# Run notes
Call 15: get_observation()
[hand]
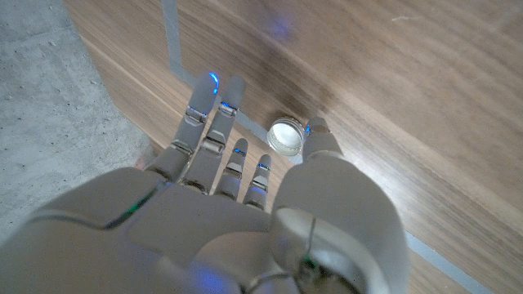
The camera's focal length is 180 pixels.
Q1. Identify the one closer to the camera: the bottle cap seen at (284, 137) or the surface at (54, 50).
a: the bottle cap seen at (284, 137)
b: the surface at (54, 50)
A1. a

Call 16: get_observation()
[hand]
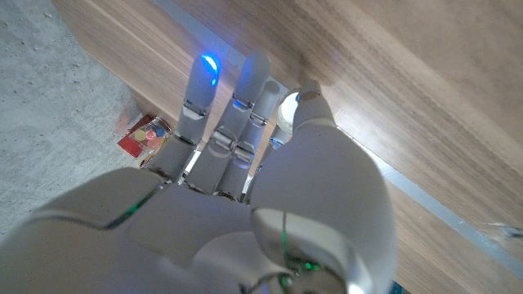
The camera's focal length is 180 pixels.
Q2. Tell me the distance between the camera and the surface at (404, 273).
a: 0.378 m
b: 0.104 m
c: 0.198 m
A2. a

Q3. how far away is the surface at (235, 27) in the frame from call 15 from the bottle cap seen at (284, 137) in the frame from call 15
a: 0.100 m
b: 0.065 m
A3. a

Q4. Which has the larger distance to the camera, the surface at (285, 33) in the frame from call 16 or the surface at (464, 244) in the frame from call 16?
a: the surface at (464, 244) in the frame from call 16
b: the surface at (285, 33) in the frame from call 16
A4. a

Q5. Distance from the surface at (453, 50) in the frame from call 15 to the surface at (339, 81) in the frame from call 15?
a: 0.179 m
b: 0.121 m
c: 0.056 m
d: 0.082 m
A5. c

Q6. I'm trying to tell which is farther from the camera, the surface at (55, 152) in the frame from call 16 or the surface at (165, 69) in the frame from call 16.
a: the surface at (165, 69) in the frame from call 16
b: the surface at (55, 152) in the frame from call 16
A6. b

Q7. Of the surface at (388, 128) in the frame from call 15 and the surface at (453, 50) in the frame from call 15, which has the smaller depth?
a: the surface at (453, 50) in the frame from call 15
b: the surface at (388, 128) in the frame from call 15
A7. a

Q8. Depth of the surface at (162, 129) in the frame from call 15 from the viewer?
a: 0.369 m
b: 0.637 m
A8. a

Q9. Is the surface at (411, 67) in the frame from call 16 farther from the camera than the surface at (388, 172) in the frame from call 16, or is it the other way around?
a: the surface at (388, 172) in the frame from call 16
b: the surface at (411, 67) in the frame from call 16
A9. a

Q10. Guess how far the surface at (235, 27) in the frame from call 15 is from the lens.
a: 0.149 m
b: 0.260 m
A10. a

